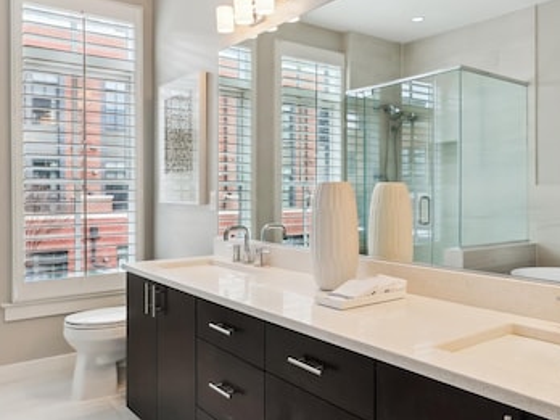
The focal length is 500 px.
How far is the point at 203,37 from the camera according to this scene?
3116 millimetres

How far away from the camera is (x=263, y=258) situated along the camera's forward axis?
2624 mm

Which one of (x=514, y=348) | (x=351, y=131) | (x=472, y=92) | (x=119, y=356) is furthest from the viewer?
(x=119, y=356)

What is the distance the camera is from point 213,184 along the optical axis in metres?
3.05

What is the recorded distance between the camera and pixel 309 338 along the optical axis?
148 cm

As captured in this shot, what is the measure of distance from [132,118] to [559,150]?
289 cm

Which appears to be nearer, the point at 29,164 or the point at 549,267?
the point at 549,267

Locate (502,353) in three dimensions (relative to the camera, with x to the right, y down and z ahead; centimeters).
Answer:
(58, 38, 135)

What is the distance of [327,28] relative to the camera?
2213mm

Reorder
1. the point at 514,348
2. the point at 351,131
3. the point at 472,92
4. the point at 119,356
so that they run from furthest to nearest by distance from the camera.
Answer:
the point at 119,356, the point at 351,131, the point at 472,92, the point at 514,348

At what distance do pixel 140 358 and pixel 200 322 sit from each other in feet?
2.22

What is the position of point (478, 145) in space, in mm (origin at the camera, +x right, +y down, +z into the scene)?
(662, -216, 1695)

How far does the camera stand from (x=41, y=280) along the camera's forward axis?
328 cm

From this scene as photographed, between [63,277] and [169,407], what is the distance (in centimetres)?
152

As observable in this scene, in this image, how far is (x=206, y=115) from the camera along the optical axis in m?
3.09

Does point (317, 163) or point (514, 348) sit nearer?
point (514, 348)

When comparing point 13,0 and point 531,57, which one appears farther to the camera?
point 13,0

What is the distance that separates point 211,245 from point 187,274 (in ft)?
2.15

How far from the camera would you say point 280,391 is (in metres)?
1.60

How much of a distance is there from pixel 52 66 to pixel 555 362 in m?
3.24

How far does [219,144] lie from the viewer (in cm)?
299

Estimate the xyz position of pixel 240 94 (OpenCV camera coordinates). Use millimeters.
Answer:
(-221, -646, 2789)

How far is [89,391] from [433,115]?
247cm
